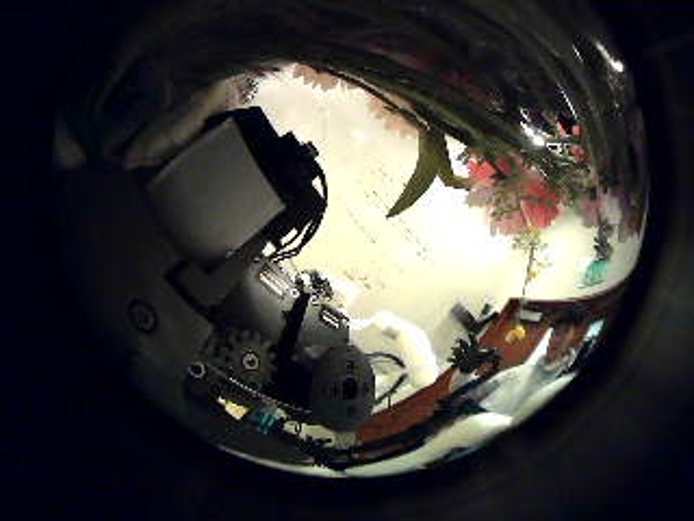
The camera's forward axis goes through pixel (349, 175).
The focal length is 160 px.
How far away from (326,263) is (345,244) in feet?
0.696

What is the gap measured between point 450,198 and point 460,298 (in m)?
0.899

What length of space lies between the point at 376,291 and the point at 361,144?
1.284m

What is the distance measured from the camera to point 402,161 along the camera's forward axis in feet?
4.909

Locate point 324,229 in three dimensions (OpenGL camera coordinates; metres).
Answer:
(-0.200, -0.417, -1.259)

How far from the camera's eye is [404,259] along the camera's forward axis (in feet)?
3.774

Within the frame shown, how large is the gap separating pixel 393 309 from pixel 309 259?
29.79 inches

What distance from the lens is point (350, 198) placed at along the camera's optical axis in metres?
1.356

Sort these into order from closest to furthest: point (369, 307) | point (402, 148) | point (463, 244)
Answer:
point (369, 307) < point (463, 244) < point (402, 148)

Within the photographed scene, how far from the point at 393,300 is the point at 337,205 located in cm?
87.8

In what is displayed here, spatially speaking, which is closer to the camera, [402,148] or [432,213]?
[432,213]

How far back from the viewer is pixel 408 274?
3.615 ft

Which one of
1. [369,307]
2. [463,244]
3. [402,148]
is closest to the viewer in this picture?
[369,307]

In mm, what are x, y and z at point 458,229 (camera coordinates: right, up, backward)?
(956, -462, -1234)

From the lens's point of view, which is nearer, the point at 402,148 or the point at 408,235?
the point at 408,235

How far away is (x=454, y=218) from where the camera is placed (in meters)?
1.273

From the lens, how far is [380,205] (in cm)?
133.2

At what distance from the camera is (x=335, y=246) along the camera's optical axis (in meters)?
1.202

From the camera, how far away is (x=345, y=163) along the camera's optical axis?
1490 millimetres

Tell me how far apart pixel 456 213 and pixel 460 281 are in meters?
0.594

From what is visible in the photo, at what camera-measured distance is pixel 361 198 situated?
1.355 m

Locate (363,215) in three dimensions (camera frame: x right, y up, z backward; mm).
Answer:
(111, -319, -1297)
